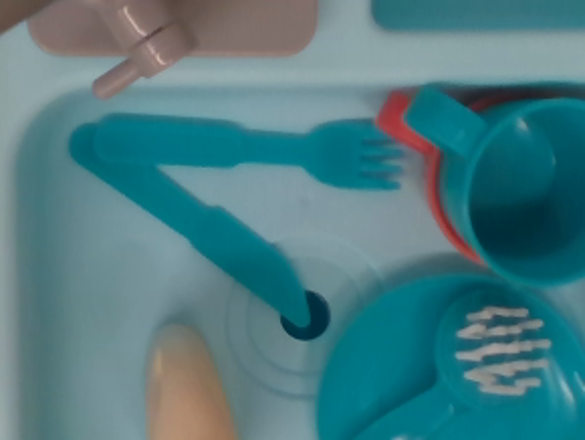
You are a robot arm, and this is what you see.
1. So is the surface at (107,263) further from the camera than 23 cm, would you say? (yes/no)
Yes
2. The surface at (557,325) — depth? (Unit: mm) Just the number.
440
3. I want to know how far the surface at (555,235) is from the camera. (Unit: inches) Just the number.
16.4
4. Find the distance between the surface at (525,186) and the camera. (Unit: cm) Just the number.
42.9
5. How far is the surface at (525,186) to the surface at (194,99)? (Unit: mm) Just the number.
117
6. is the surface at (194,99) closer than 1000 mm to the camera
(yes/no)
Yes
